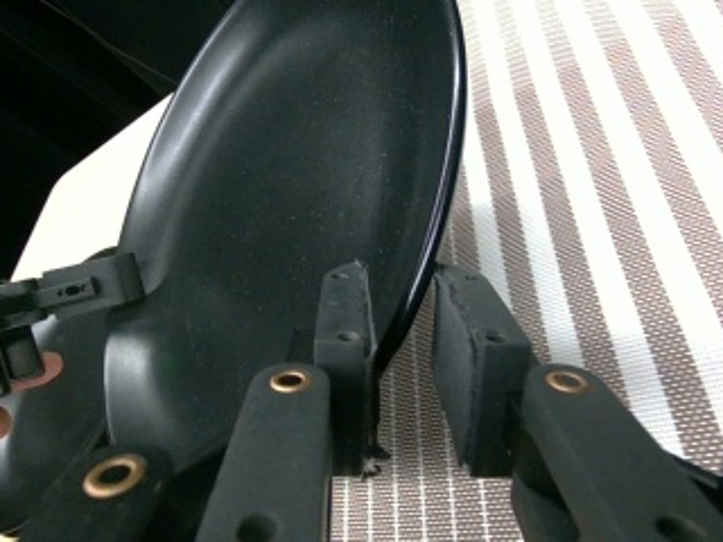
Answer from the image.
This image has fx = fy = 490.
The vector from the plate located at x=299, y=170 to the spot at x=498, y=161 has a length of 11.3 cm.
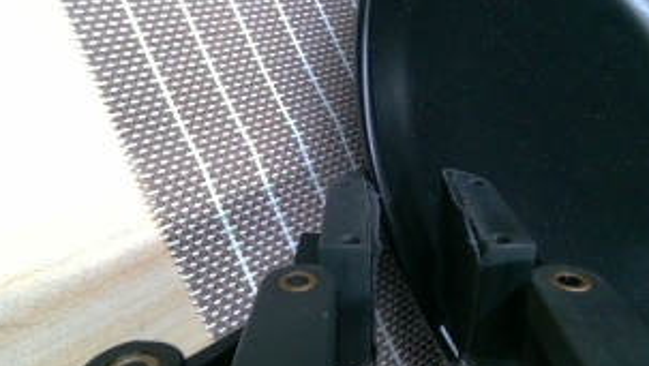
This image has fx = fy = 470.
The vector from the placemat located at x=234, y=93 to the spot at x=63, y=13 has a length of 3.9 cm.
